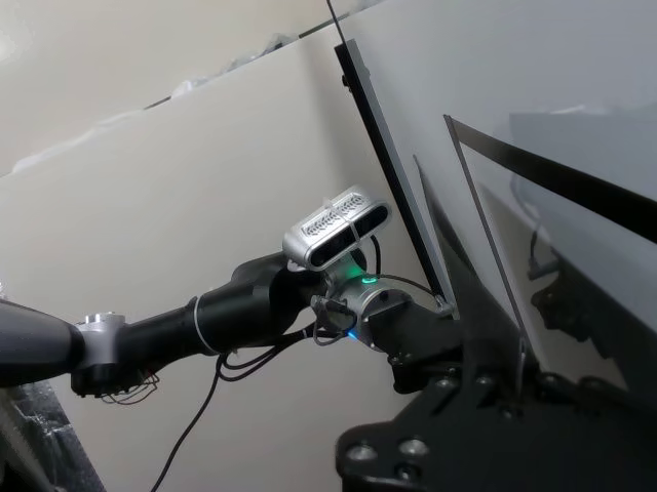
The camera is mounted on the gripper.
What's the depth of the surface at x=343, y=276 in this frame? 0.614 meters.
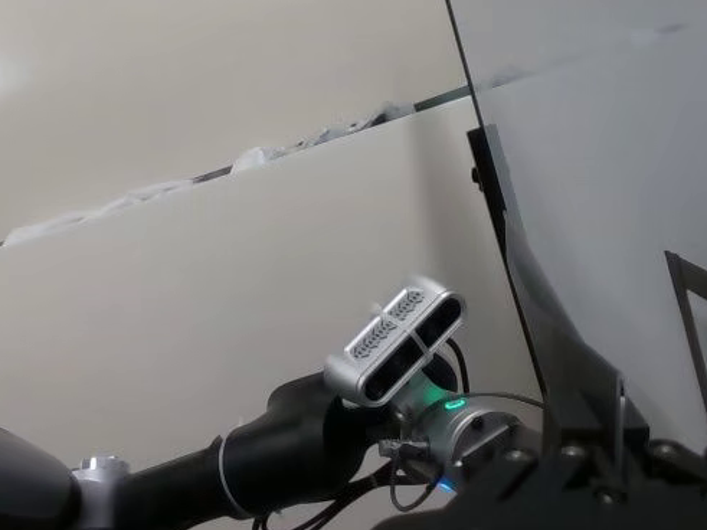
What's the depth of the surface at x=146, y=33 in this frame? 1.243 meters.
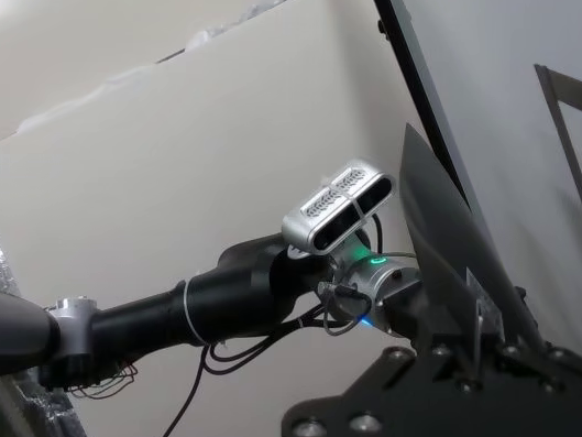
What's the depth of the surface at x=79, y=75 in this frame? 1.167 meters.
